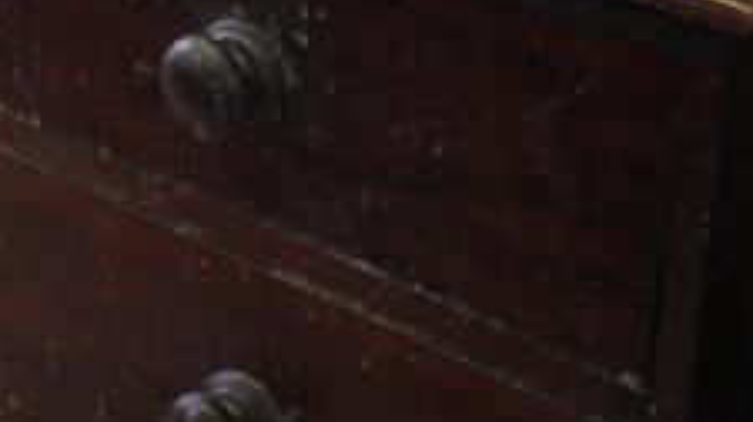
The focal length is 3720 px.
Prompt: In three-dimensional space, how far apart are the drawer front near (98, 343) and the turned wood knob near (222, 78), in centimetres?
Response: roughly 26 cm

Prompt: I'd like to know the width of the turned wood knob near (222, 78). [centimetres]
Response: roughly 6 cm

Prompt: How far off is the turned wood knob near (222, 78) from whoever took this picture, in centimetres?
Response: roughly 199 cm

Prompt: How far does the camera sit from the drawer front near (98, 343), in centimetres?
Response: roughly 219 cm

